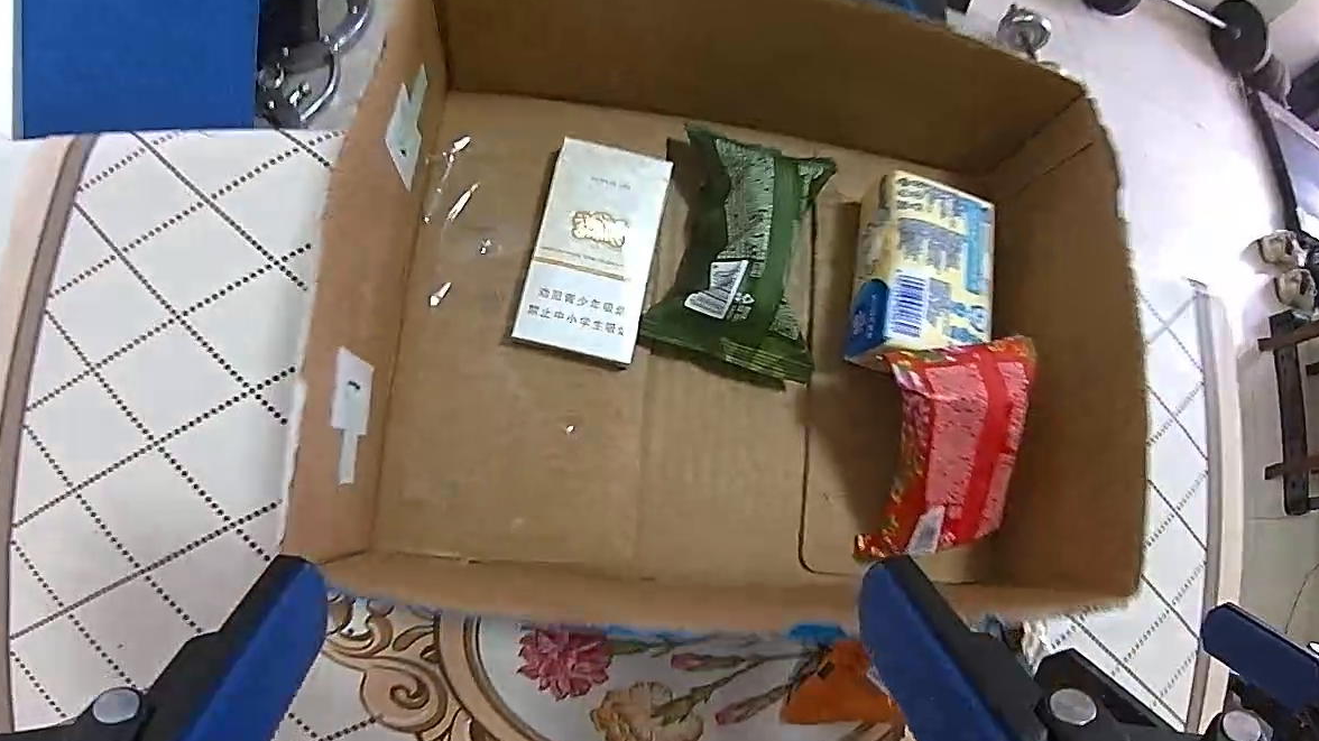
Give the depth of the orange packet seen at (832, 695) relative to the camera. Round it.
Estimated at 29 cm.
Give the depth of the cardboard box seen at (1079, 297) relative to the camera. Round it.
Estimated at 27 cm.
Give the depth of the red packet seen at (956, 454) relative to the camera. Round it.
Estimated at 26 cm.
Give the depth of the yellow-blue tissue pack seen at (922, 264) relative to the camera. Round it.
Estimated at 29 cm.
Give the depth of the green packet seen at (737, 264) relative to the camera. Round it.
Estimated at 29 cm.
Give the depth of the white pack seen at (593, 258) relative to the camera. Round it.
Estimated at 31 cm.
